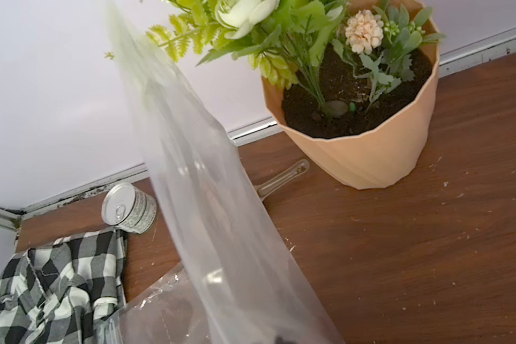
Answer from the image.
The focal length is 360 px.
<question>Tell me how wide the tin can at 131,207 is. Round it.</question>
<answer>about 10 cm</answer>
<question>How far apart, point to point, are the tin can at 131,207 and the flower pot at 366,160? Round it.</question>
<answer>about 42 cm</answer>
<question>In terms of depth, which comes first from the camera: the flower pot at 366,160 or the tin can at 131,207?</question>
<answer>the flower pot</answer>
